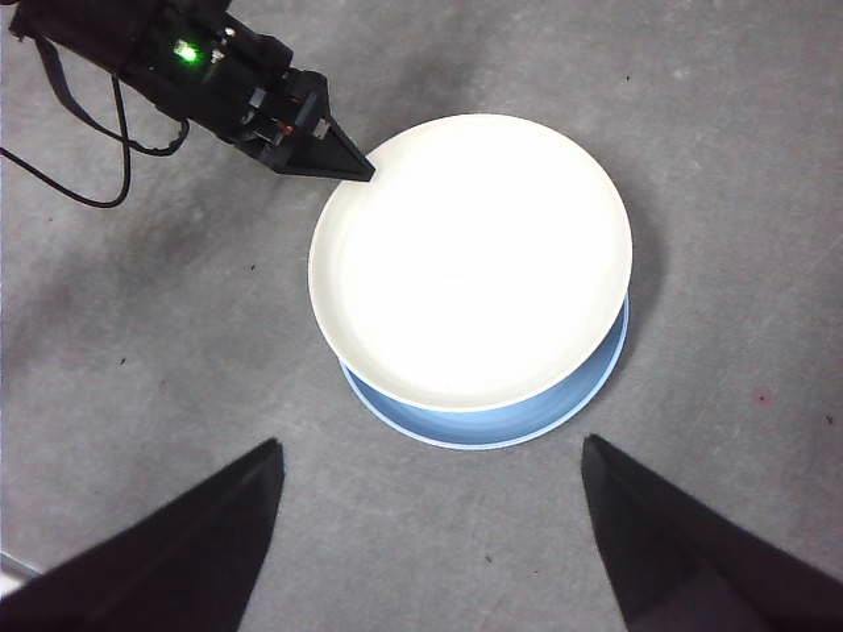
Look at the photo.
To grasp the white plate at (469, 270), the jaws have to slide right.
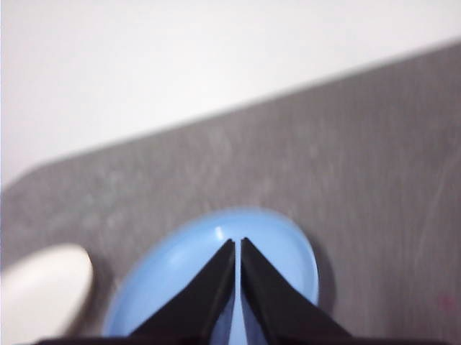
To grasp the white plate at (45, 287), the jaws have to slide left.
